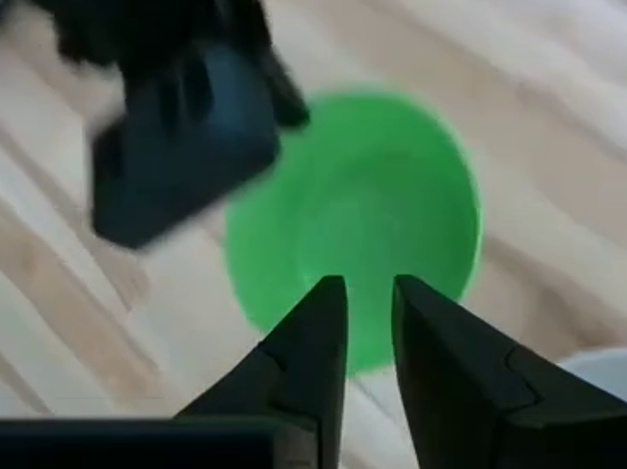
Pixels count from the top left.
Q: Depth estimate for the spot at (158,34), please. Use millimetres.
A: 170 mm
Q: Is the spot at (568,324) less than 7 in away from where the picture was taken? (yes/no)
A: no
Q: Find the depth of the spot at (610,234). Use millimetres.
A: 348 mm
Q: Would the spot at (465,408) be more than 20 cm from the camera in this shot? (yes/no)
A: no
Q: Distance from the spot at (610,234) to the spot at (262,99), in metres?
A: 0.288 m
